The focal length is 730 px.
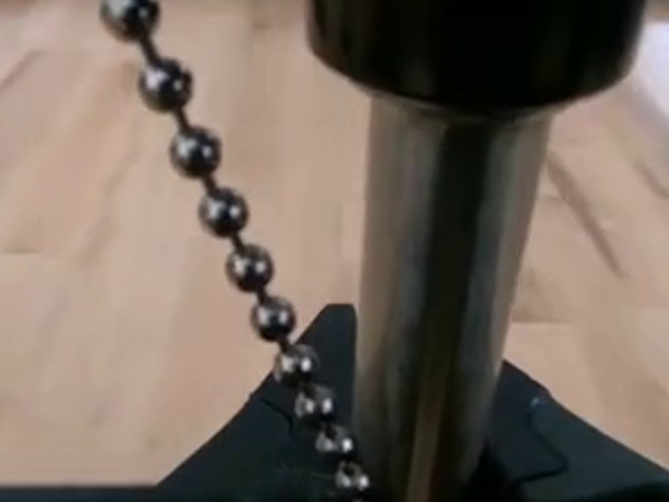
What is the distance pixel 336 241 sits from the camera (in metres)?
0.285

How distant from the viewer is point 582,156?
33.4 centimetres

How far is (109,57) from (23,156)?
0.372ft

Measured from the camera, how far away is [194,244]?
28.5 centimetres

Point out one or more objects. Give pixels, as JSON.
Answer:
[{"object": "bead pull chain", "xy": [201, 165]}]

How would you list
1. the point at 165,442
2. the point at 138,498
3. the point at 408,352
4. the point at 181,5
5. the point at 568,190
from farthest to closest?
the point at 181,5 → the point at 568,190 → the point at 165,442 → the point at 408,352 → the point at 138,498

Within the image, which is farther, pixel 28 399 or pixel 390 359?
pixel 28 399

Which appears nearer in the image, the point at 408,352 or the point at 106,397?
the point at 408,352

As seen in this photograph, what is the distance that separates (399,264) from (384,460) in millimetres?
21

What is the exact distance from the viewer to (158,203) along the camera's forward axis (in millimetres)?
306

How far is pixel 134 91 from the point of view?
1.261 ft

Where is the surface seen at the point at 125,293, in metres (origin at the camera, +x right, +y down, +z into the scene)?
(-0.075, 0.015, 0.260)

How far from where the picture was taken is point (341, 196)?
308 millimetres

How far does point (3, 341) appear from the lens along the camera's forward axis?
0.240 m

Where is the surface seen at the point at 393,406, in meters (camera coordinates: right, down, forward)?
(0.005, 0.013, 0.064)

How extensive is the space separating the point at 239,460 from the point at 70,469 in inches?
6.31

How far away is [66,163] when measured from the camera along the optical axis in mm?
325

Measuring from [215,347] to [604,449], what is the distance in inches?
7.35
